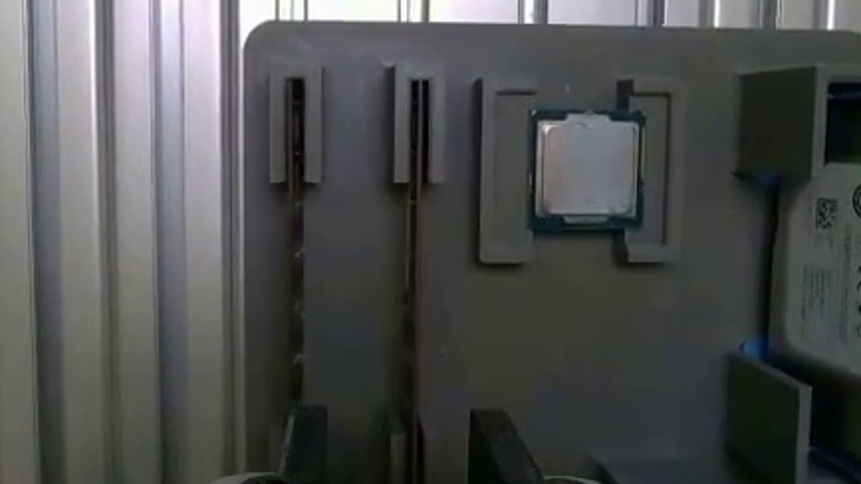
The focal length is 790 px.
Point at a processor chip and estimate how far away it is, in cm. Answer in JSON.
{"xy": [588, 153], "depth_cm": 23.9}
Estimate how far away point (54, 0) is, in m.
0.25
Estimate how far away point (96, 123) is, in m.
0.25
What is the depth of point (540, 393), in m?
0.26
